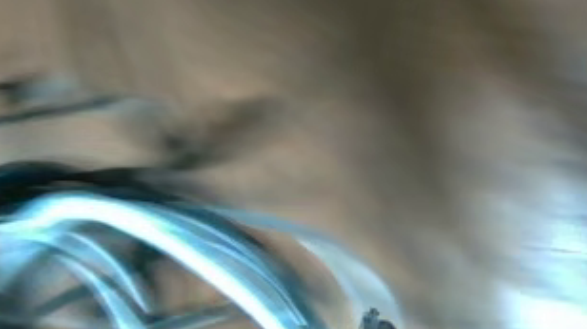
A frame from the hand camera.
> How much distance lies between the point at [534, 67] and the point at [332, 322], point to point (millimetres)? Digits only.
89
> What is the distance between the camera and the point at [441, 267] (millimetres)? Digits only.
138
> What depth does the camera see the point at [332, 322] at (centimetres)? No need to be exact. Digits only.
17
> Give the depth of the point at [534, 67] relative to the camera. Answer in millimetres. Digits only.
116
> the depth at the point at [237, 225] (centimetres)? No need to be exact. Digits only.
20
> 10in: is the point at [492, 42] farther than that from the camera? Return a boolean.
false
